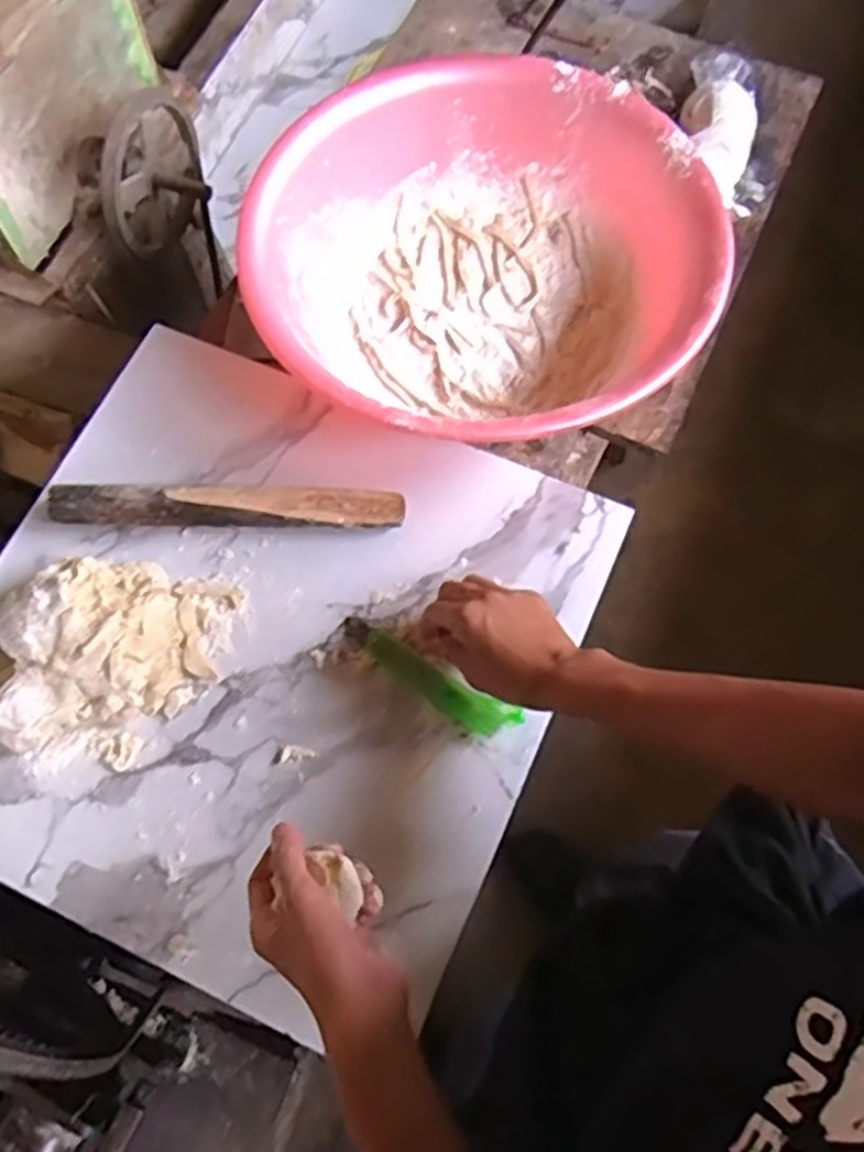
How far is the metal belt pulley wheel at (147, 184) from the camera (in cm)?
104.5
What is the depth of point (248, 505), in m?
0.697
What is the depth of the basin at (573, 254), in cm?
76.0
